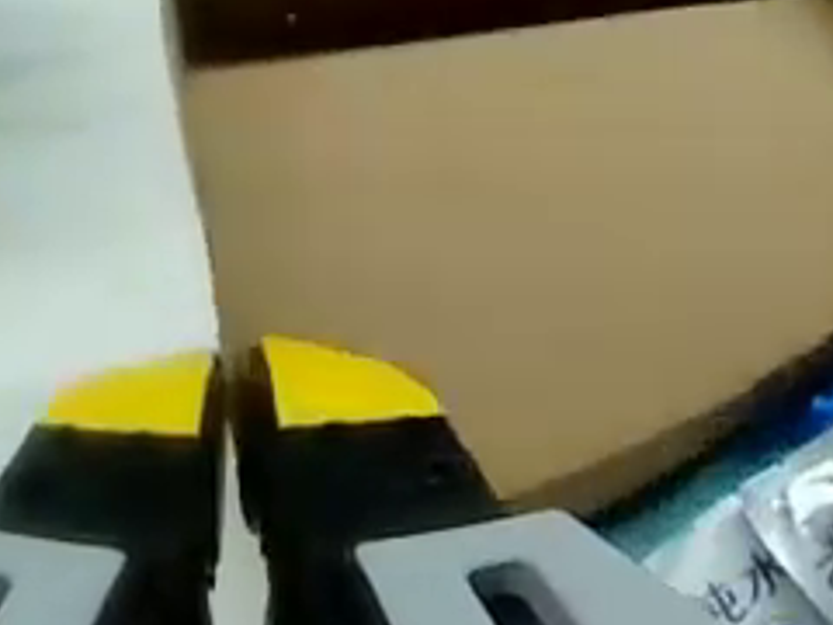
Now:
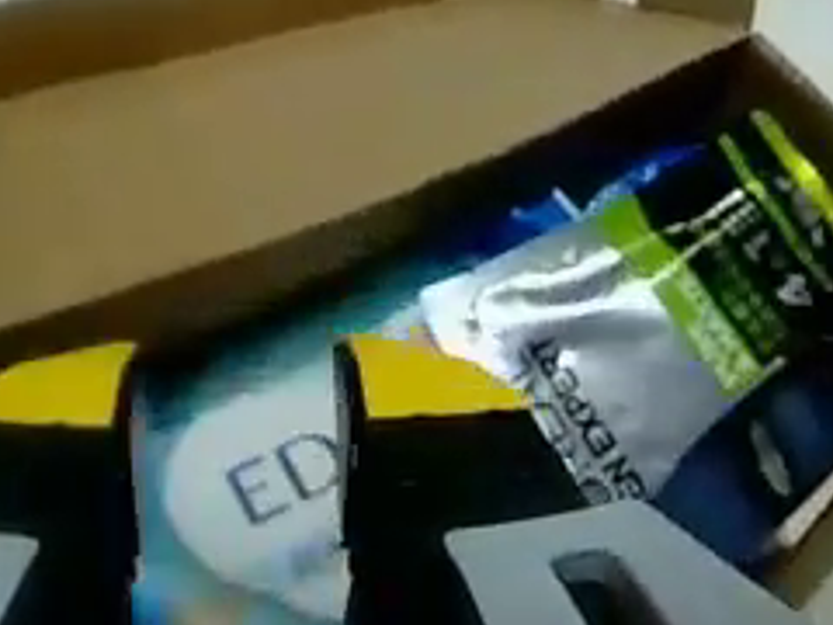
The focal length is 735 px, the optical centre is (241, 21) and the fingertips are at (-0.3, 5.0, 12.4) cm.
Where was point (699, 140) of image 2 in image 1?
out of view
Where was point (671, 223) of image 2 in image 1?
out of view
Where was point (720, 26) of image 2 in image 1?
out of view
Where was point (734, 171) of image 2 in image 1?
out of view
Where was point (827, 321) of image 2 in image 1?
out of view
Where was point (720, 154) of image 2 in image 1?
out of view
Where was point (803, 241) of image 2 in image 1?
out of view
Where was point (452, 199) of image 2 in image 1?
[762, 402]
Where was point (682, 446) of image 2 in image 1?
out of view
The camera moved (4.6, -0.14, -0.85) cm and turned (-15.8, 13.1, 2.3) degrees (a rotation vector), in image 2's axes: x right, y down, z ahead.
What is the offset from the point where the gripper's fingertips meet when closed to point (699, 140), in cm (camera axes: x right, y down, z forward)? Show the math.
Match in image 1: out of view, so can't triangulate
Depth ~ 22.1 cm
Right of the camera ~ 16.2 cm
Down from the camera ~ 4.2 cm
Offset = (right, down, depth) - fingertips = (16.2, 4.2, 22.1) - (-0.3, 5.0, 12.4) = (16.5, -0.8, 9.7) cm
Is that point where the fingertips would close? no
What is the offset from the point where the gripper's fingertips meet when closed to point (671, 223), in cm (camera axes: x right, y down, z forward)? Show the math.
Match in image 1: out of view, so can't triangulate
Depth ~ 19.4 cm
Right of the camera ~ 13.4 cm
Down from the camera ~ 6.3 cm
Offset = (right, down, depth) - fingertips = (13.4, 6.3, 19.4) - (-0.3, 5.0, 12.4) = (13.7, 1.3, 7.0) cm
Is that point where the fingertips would close? no
